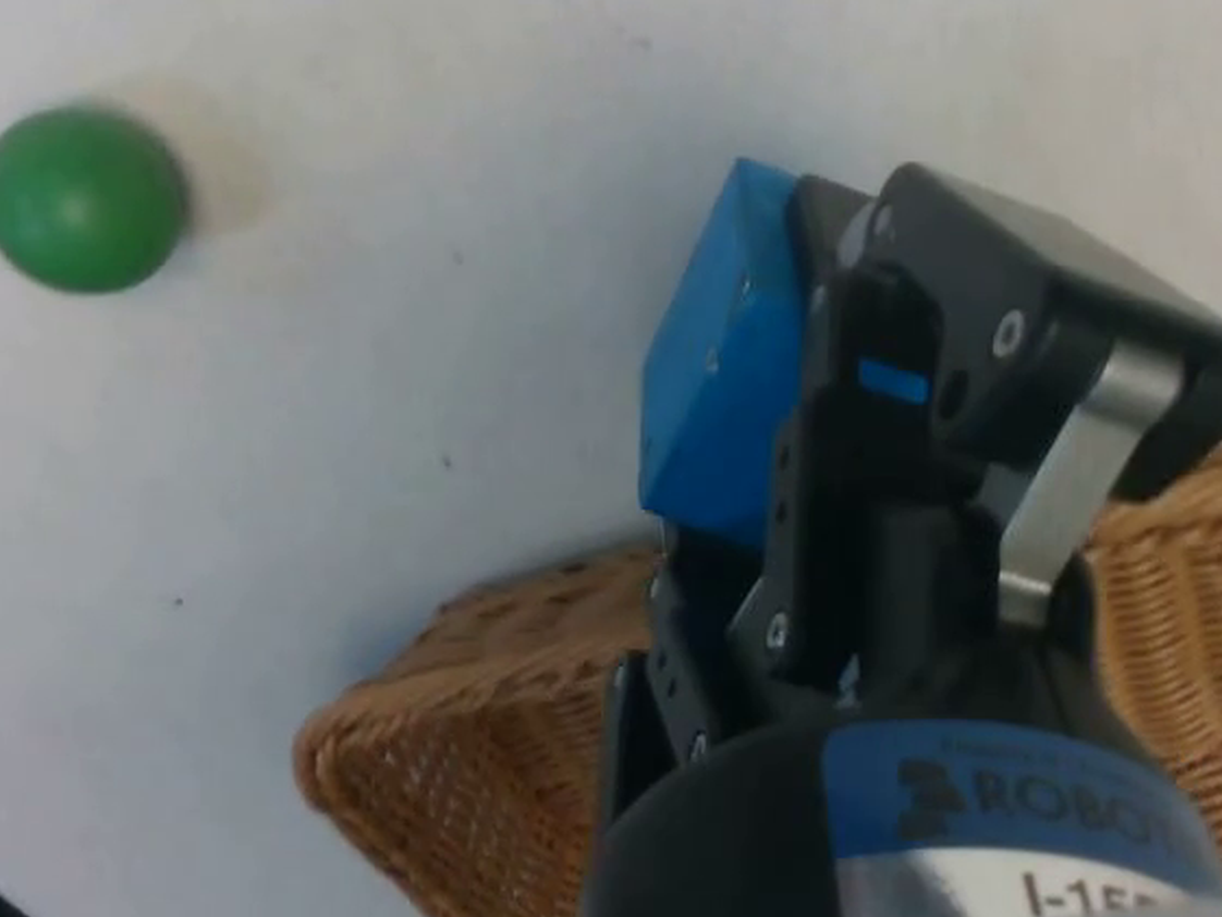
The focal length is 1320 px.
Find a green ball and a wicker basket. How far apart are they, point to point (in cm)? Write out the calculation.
Green ball: pixel (83, 194), depth ≈ 29.5 cm
Wicker basket: pixel (451, 765), depth ≈ 43.5 cm
Gap across the image ≈ 16.4 cm
Depth gap = 43.5 − 29.5 = 14.0 cm
Straight-line distance = √(gap across the image² + depth gap²) = √(16.4² + 14.0²) = 21.6 cm
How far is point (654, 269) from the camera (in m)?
0.34
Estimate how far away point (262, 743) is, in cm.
48.3
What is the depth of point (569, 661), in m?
0.34
